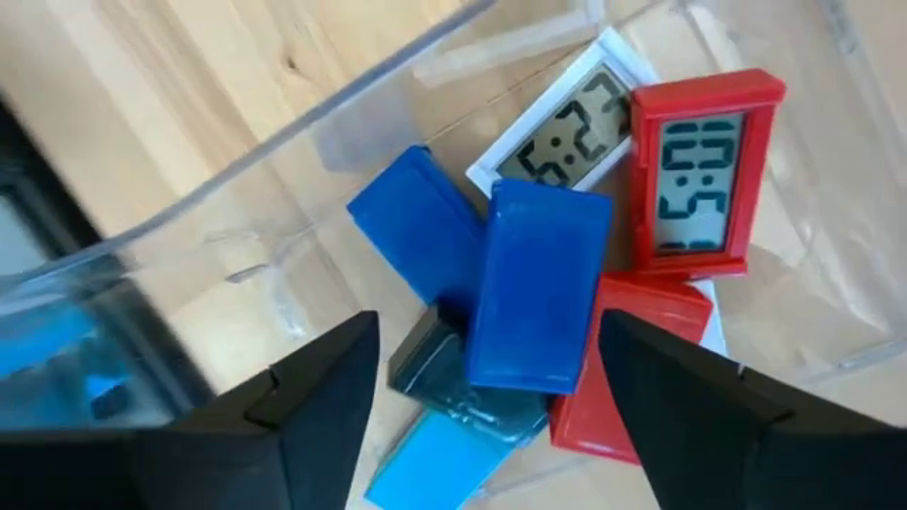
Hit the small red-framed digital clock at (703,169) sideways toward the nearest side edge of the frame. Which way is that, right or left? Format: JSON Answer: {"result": "right"}
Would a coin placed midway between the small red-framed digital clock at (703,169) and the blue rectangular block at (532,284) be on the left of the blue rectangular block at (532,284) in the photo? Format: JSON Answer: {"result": "no"}
